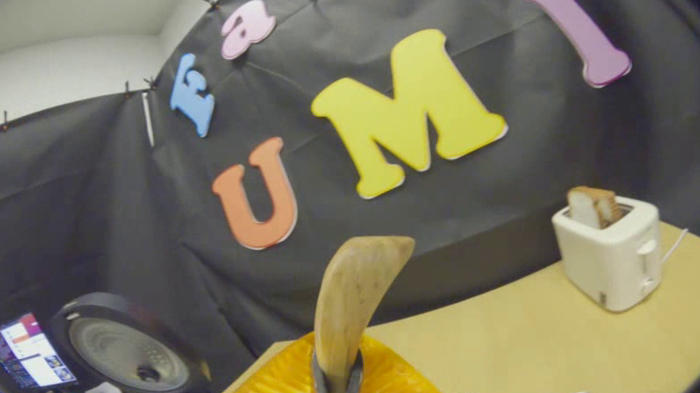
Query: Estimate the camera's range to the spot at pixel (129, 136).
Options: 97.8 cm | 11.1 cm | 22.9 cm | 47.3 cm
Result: 97.8 cm
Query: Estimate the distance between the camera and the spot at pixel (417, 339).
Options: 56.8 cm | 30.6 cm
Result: 56.8 cm
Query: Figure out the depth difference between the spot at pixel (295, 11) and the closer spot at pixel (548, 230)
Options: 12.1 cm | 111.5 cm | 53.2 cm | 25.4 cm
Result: 12.1 cm
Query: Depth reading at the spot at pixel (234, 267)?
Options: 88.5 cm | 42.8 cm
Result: 88.5 cm
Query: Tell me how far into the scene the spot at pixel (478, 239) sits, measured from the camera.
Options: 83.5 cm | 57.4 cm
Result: 57.4 cm
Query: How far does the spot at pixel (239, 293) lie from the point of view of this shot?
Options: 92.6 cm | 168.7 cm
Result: 92.6 cm
